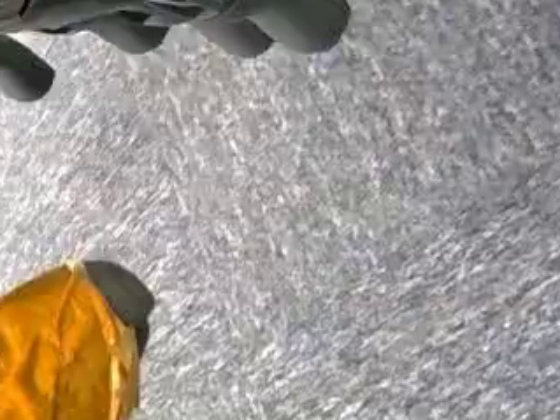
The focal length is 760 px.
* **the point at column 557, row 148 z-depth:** 0.569 m.
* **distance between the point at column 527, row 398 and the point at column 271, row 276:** 0.250 m.
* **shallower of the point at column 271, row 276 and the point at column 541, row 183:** The point at column 541, row 183.
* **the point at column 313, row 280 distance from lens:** 0.694 m.
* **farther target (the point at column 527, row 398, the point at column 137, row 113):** The point at column 137, row 113.
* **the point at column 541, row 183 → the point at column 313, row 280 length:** 0.211 m.
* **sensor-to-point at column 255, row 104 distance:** 0.745 m.
